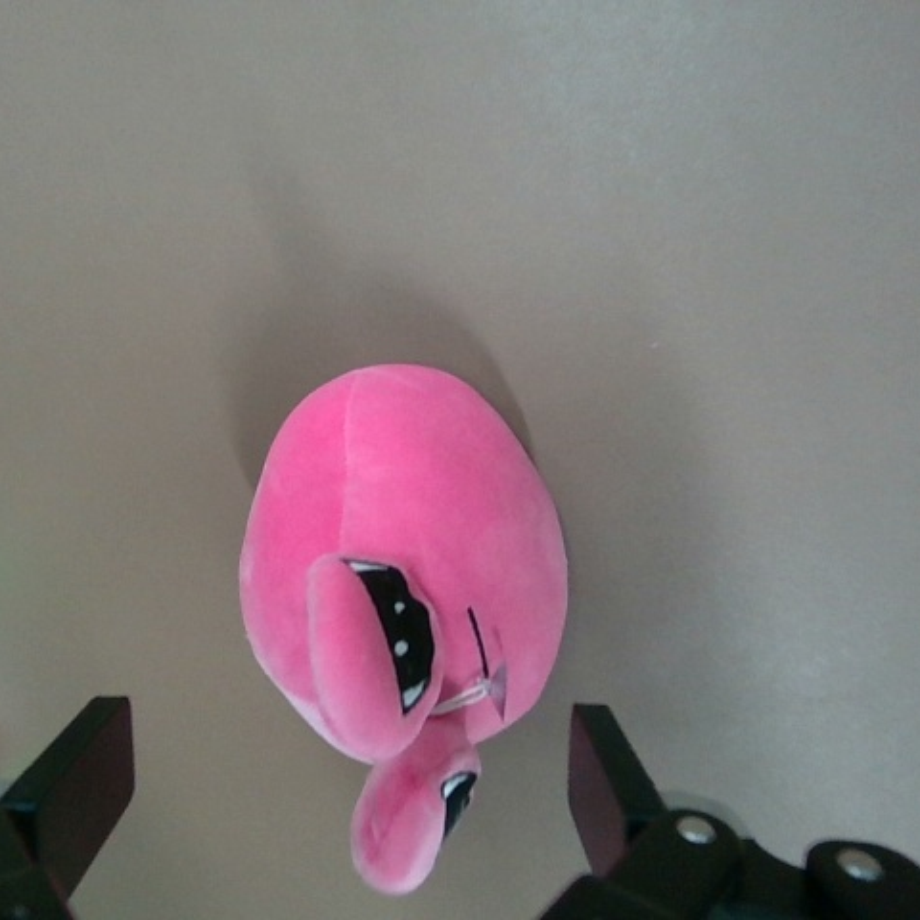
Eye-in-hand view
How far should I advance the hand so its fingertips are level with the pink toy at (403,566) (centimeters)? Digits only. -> 10.1
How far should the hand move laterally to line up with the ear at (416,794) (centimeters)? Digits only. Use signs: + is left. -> -1.6
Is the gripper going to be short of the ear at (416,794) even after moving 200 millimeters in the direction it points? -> no
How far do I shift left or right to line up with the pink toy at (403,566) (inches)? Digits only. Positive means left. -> -0.5
